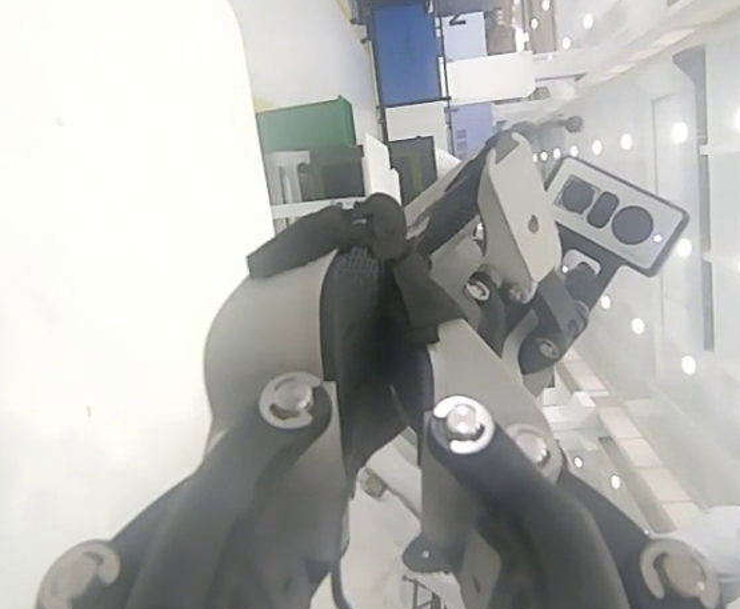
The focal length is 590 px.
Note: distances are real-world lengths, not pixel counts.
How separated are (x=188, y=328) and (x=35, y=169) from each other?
0.232 metres

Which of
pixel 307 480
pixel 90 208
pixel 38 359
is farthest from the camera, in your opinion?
pixel 90 208

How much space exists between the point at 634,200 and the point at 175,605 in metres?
0.252

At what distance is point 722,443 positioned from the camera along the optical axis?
579.2 cm

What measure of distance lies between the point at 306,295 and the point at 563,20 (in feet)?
23.593

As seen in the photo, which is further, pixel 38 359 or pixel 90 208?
pixel 90 208

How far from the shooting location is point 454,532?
8.9 centimetres

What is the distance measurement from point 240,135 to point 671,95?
21.290ft

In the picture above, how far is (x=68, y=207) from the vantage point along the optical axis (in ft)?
1.393

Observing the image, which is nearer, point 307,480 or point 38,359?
point 307,480

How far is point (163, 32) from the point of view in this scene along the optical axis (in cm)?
58.6

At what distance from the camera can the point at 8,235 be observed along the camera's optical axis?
0.369m

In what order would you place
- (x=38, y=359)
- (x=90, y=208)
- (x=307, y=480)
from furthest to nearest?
1. (x=90, y=208)
2. (x=38, y=359)
3. (x=307, y=480)

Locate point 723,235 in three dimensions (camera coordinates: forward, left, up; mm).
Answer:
(5584, -3432, 693)

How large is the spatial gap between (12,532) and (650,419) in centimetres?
675.0

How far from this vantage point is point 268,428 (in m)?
0.089

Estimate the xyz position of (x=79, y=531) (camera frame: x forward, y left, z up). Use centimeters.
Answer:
(41.8, 19.4, -15.0)

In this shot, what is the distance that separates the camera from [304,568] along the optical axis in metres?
0.093

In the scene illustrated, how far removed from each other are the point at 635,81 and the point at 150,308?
7.081 metres

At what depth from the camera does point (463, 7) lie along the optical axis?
5.721m

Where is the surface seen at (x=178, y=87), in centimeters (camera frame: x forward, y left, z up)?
(60.9, 19.6, 22.7)

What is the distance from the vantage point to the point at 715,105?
5484 millimetres
